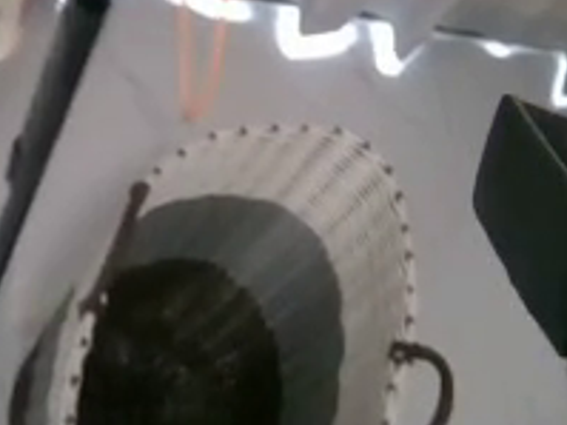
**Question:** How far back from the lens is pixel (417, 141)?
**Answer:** I'd say 169.4 centimetres.

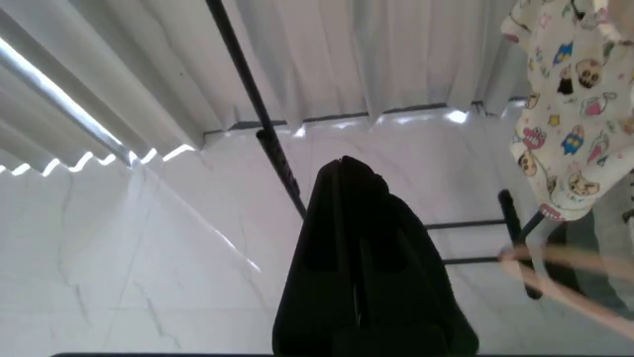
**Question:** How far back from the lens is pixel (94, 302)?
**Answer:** I'd say 133.5 centimetres.

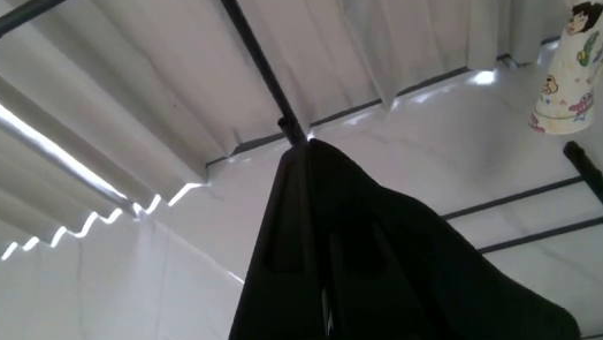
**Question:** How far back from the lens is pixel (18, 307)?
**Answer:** I'd say 173.1 centimetres.

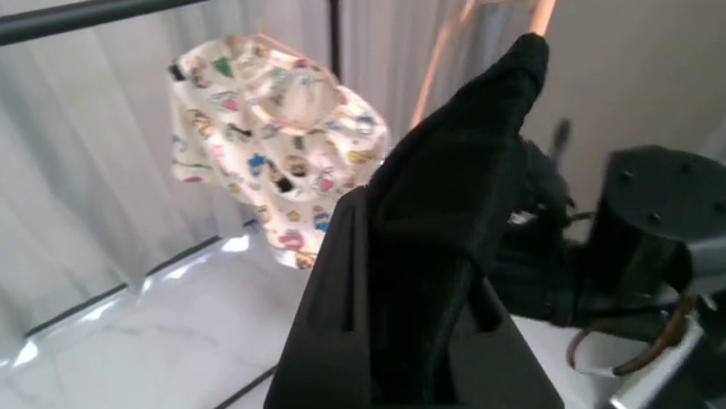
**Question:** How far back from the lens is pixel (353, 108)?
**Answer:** I'd say 61.7 centimetres.

